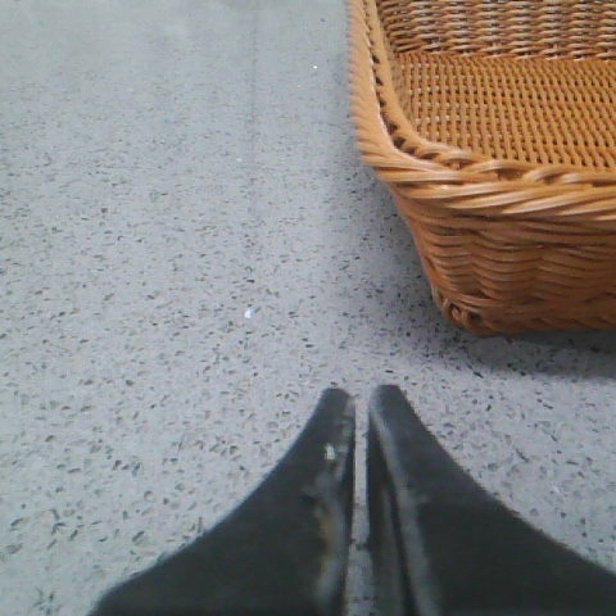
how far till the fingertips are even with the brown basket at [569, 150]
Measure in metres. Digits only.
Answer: 0.216
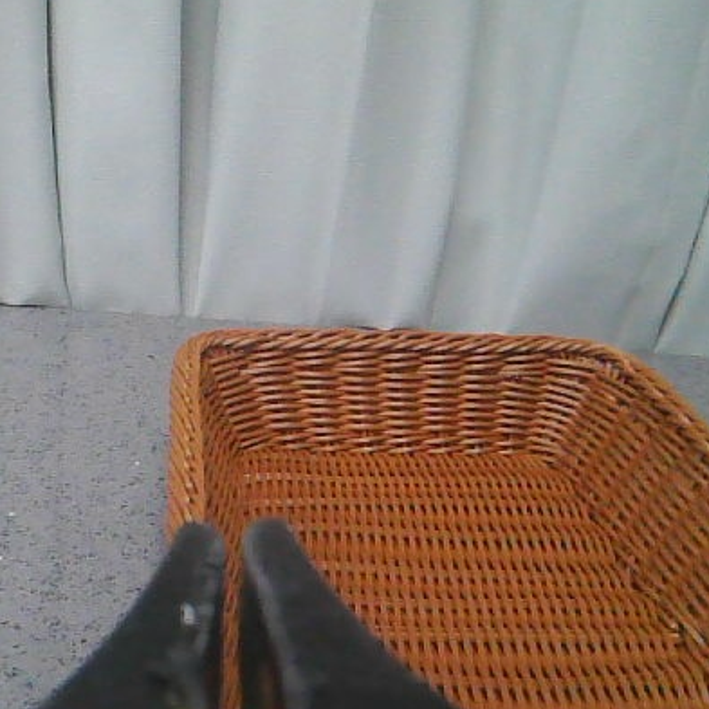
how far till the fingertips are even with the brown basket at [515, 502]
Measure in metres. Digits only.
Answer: 0.287
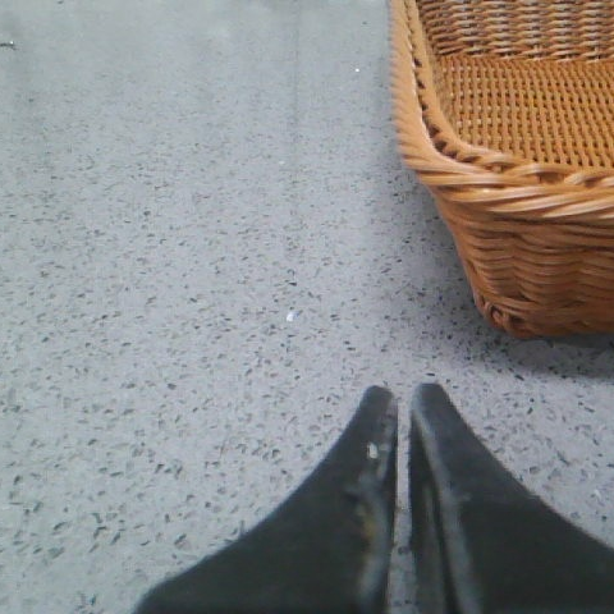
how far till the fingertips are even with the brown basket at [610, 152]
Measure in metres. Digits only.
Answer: 0.217
